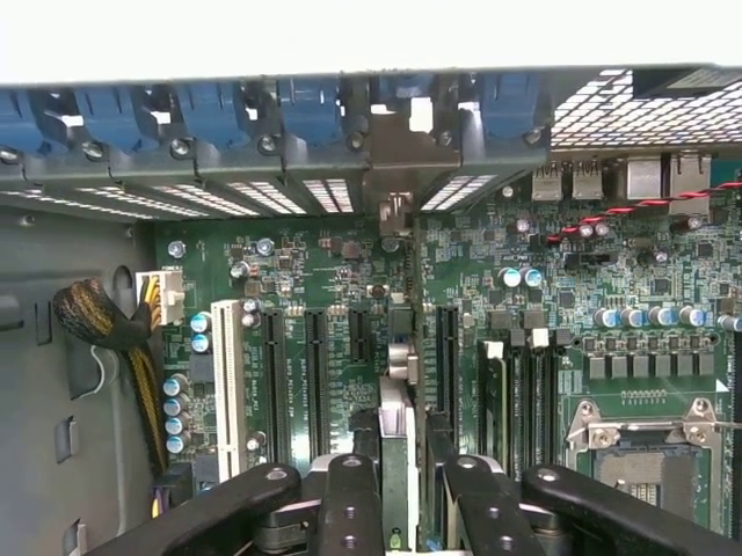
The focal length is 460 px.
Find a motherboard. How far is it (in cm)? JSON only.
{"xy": [573, 330], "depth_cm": 21.5}
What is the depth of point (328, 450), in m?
0.216
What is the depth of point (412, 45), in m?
0.063
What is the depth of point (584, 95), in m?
0.114
